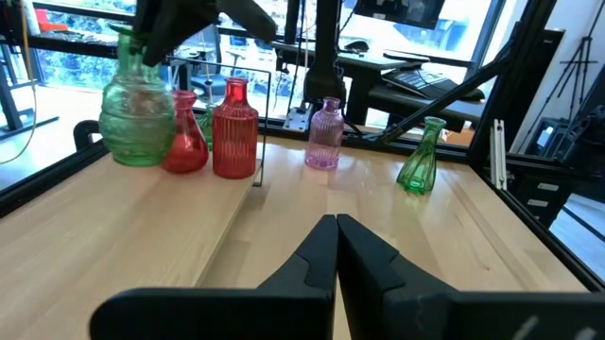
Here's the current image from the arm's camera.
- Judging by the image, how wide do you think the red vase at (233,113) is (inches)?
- approx. 2.2 inches
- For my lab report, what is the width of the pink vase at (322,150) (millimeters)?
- approx. 58 millimeters
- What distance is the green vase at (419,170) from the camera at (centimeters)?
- approx. 53.3 centimeters
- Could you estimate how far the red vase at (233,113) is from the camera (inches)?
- approx. 14.9 inches
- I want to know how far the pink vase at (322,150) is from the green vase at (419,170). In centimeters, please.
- approx. 17.3 centimeters
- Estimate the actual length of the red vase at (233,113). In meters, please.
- approx. 0.128 meters
